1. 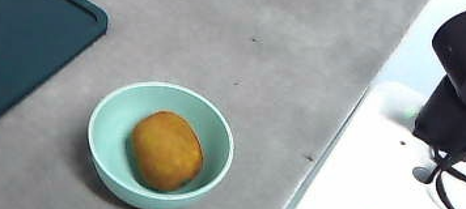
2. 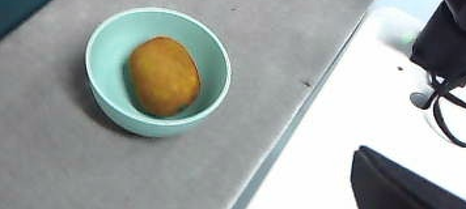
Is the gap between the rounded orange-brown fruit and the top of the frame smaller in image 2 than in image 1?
yes

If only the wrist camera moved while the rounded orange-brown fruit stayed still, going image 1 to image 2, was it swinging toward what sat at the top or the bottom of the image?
the bottom

